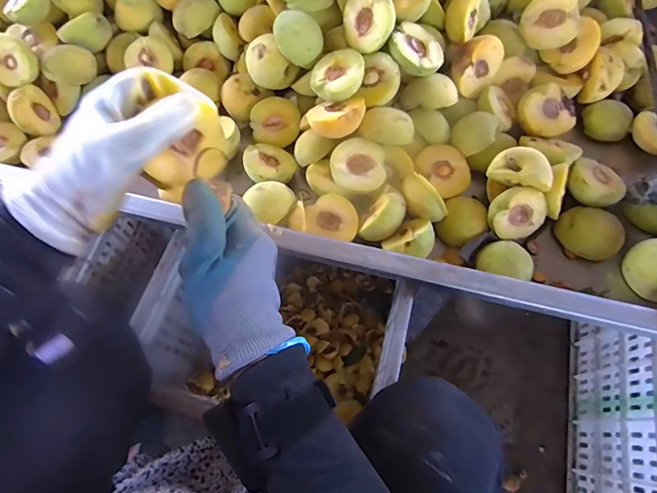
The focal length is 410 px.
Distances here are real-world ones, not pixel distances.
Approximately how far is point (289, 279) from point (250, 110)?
0.433 m

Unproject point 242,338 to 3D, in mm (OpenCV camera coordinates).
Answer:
(-59, 64, 281)

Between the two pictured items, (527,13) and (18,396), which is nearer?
(18,396)

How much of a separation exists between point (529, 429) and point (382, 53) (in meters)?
0.718

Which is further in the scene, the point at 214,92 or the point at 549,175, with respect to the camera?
the point at 214,92

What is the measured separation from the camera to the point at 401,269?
1.237 feet

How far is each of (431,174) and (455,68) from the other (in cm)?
12.9

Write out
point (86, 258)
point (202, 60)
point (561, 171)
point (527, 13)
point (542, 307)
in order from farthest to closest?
1. point (86, 258)
2. point (202, 60)
3. point (527, 13)
4. point (561, 171)
5. point (542, 307)

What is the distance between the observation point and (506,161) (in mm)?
394

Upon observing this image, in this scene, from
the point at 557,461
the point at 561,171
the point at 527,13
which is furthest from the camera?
the point at 557,461

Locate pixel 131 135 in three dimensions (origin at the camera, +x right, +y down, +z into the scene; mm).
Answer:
(-129, -73, 267)

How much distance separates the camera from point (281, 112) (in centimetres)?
48.1

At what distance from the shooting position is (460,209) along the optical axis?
42.9cm

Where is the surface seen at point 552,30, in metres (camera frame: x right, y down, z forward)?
(0.260, -0.250, 0.471)

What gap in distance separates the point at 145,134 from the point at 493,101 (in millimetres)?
377

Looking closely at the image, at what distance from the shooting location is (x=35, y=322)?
11.71 inches

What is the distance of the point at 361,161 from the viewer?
0.420 meters

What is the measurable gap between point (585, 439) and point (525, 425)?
9.9 centimetres

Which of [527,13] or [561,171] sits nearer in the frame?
[561,171]

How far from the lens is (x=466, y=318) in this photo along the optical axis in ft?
2.674

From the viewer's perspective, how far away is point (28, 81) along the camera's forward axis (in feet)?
1.606

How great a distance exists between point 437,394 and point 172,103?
29.9 centimetres

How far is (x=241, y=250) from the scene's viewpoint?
29.5cm
